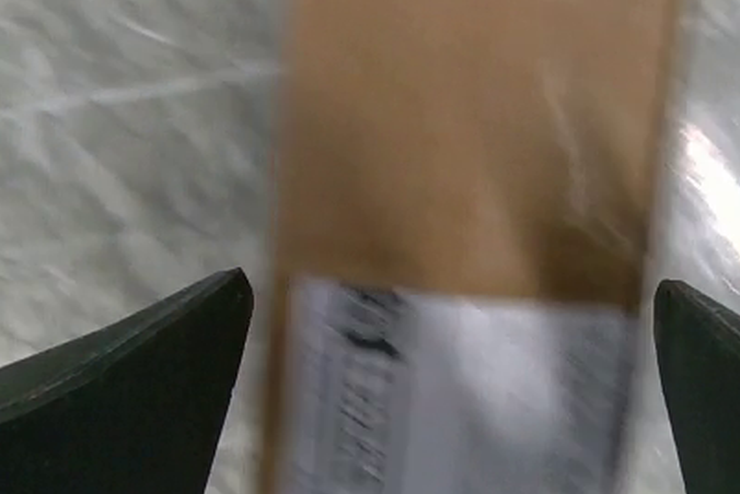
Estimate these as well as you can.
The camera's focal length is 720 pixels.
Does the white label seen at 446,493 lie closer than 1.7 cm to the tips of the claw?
No

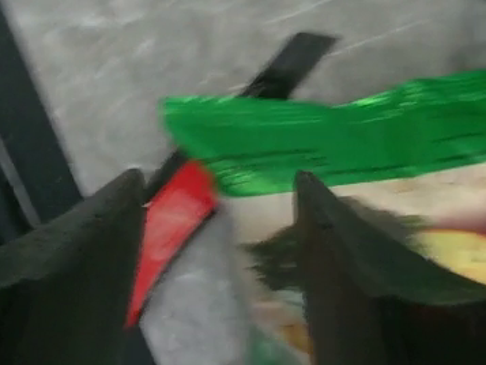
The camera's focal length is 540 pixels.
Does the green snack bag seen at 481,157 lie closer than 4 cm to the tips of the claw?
No

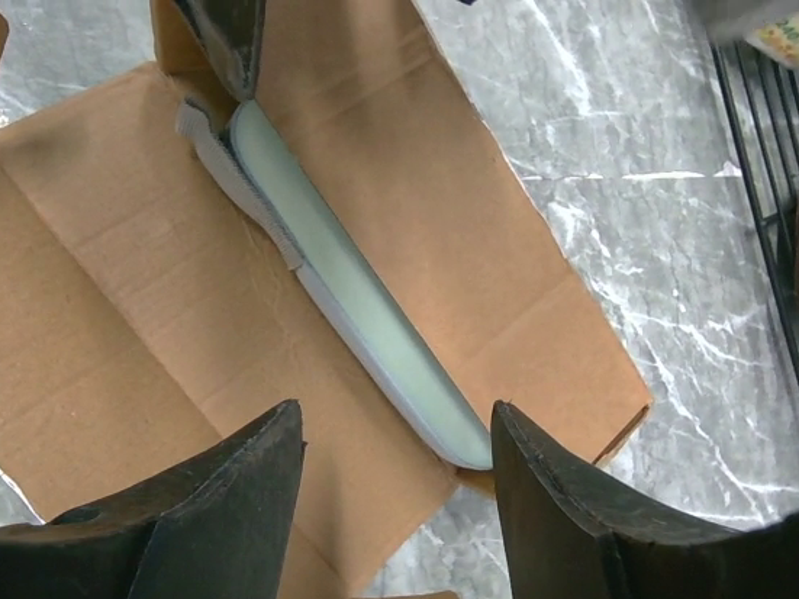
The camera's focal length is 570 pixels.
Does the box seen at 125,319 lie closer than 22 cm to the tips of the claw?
Yes

